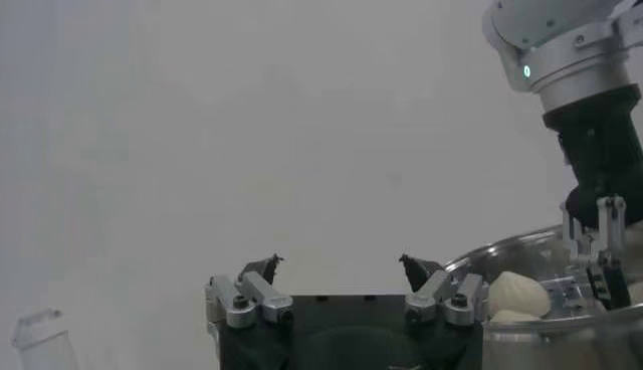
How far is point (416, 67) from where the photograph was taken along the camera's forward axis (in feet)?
2.254

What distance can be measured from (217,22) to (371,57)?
12.73 inches

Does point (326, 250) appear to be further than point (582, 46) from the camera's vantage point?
Yes

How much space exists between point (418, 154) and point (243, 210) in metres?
0.375

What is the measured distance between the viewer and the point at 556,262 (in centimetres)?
45.6

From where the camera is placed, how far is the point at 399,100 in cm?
68.4

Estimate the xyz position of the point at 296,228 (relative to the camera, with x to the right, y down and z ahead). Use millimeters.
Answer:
(-53, 86, 672)

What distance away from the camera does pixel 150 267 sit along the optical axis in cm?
65.2

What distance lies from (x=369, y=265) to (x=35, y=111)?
72.0cm

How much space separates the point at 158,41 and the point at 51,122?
25.8 cm

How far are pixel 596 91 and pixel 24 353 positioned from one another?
85.2 centimetres

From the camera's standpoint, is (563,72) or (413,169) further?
(413,169)

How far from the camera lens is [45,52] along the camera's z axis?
0.636 meters

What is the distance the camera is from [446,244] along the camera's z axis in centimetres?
67.5

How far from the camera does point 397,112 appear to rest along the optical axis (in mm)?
684

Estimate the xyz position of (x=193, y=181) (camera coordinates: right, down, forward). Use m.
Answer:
(-0.260, -0.010, 0.661)

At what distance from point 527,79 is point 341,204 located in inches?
17.25

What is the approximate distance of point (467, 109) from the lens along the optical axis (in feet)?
2.244

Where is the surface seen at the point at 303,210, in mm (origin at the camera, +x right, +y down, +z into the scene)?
(-39, 49, 673)

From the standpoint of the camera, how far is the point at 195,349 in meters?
0.658

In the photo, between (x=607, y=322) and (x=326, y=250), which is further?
(x=326, y=250)
